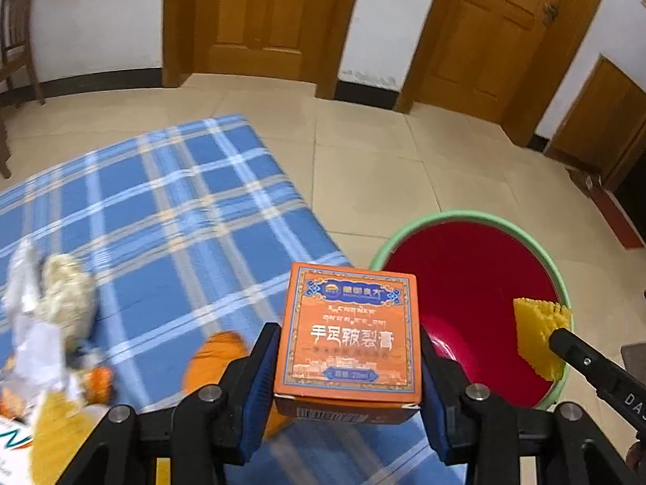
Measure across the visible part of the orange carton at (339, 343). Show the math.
Actual size ≈ 4.3 cm
Edge pixels: (281, 338), (419, 352)
Apparent size = √((419 - 281)² + (352 - 338)²) = 139 px
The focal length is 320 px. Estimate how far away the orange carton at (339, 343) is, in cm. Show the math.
Depth = focal length × actual size / apparent size = 320 × 4.3 / 139 = 9.9 cm
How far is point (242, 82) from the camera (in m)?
1.610
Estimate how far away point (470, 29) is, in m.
1.497
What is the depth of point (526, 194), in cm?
152.0
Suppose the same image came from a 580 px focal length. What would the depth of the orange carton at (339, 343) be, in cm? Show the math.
Depth = focal length × actual size / apparent size = 580 × 4.3 / 139 = 17.9 cm
